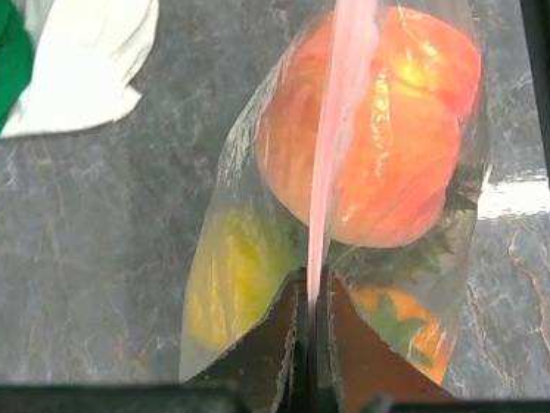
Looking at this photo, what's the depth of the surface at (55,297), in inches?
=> about 17 in
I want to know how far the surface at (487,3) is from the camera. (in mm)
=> about 425 mm
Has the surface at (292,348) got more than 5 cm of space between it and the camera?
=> yes
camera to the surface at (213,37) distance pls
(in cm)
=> about 46 cm
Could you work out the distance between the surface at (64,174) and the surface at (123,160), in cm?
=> about 5 cm
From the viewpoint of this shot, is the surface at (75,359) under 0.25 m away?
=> no
